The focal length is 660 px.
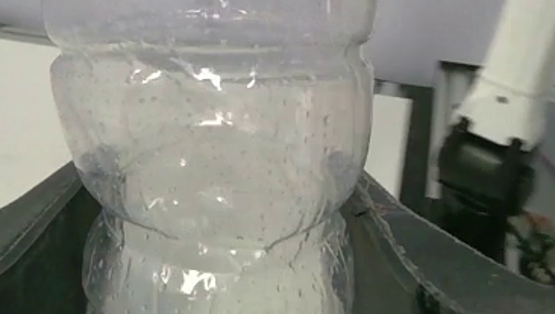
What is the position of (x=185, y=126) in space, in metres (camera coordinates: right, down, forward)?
(-0.014, -0.005, 0.099)

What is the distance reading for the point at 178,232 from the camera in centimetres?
10.3

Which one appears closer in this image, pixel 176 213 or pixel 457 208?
pixel 176 213

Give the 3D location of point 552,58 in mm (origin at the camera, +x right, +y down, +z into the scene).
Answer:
(222, -81, 536)

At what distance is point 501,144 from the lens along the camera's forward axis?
22.26 inches

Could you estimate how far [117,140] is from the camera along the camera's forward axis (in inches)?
3.94

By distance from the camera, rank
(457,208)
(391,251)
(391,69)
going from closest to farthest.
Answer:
1. (391,251)
2. (457,208)
3. (391,69)

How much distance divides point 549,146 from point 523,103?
287mm

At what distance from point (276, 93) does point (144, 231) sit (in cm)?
3.0

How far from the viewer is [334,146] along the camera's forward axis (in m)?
0.11

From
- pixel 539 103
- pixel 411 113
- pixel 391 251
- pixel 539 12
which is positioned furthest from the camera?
pixel 411 113

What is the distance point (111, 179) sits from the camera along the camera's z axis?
0.10 m

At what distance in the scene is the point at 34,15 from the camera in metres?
1.02

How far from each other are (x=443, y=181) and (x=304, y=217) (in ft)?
1.69

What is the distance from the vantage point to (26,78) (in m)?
0.89

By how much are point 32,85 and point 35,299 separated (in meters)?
0.85

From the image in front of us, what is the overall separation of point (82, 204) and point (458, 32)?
826 mm

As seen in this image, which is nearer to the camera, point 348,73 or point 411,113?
point 348,73

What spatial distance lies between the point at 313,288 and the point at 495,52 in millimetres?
484

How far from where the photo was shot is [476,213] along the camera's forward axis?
61.8 cm

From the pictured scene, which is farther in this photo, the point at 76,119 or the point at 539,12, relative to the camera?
the point at 539,12

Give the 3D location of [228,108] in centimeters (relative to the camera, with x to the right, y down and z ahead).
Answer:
(-0.8, -0.8, 9.9)

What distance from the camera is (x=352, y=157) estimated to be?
0.366 ft
